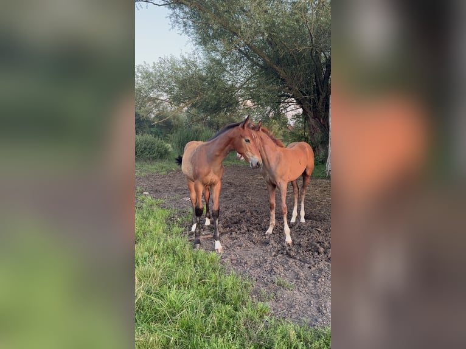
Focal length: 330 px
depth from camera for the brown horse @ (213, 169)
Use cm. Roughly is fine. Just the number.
308
